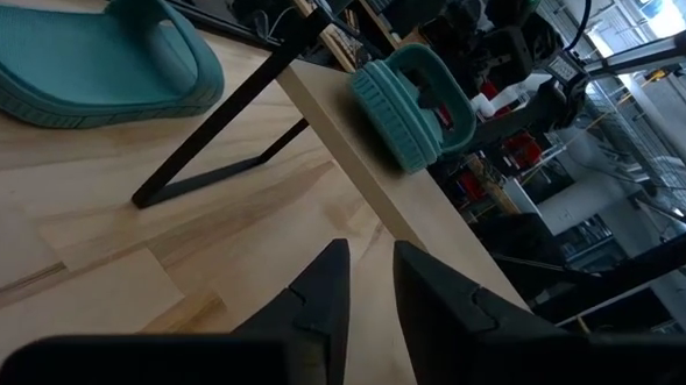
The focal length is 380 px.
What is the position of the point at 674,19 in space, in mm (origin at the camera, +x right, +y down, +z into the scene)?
(2693, -1409, 3085)

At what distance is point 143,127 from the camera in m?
0.311

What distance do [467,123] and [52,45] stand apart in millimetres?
322

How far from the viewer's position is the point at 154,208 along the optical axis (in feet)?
0.888

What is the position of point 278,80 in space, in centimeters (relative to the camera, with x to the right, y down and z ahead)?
(-3.7, -6.5, 22.0)

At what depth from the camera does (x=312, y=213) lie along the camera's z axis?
1.515ft

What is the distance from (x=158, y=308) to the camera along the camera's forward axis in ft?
0.748

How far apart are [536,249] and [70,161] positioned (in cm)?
247.5

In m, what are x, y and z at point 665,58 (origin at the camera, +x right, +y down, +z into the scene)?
(2.260, -0.939, 2.656)

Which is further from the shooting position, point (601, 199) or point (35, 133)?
point (601, 199)

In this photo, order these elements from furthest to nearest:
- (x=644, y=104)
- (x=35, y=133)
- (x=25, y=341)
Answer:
(x=644, y=104) > (x=35, y=133) > (x=25, y=341)

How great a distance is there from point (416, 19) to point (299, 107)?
15.259 feet

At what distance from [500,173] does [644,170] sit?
7.714 ft

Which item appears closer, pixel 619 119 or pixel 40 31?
pixel 40 31

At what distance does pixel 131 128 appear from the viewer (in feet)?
0.977

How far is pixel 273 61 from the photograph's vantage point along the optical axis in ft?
0.705

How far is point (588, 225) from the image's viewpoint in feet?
13.161

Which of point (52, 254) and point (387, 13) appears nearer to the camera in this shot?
point (52, 254)

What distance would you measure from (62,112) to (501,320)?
10.94 inches

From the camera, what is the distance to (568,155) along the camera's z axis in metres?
3.992

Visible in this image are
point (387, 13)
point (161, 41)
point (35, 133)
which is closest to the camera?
point (35, 133)

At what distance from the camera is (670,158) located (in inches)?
145.02
